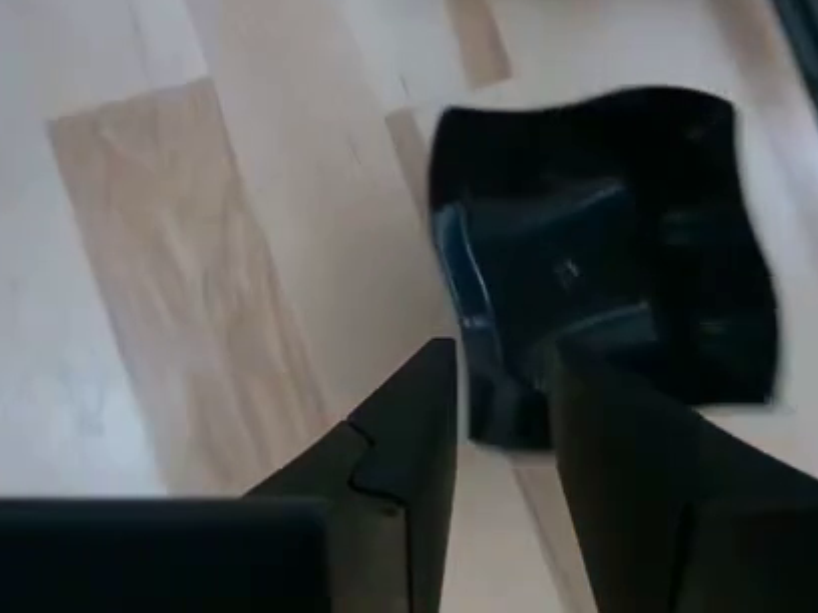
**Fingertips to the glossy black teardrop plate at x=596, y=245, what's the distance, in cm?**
9.1 cm away.

